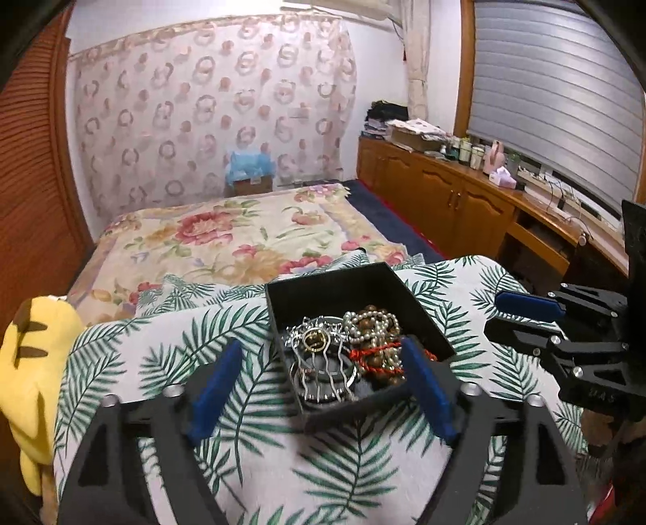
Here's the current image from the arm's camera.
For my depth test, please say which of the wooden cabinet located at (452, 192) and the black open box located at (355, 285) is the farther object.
the wooden cabinet
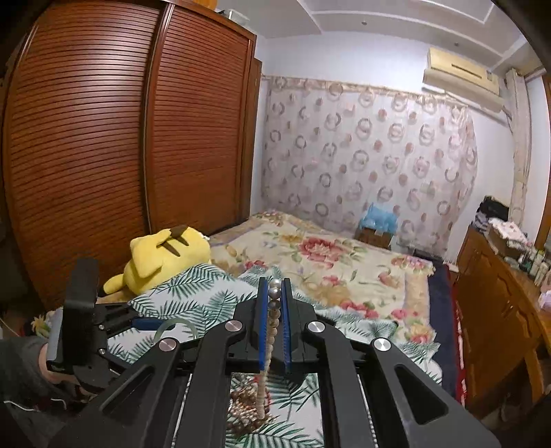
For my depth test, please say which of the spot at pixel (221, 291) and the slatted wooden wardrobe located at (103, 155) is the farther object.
the slatted wooden wardrobe located at (103, 155)
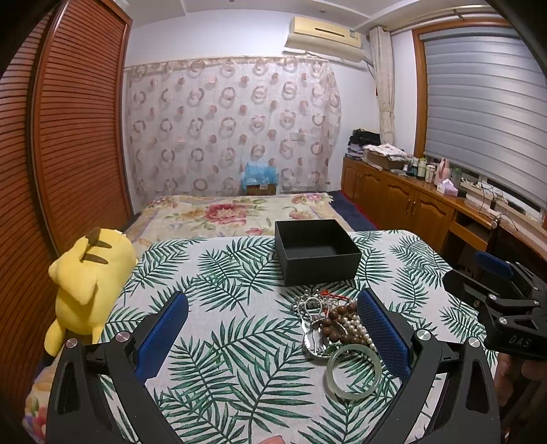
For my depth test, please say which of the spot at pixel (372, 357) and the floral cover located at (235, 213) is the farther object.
the floral cover located at (235, 213)
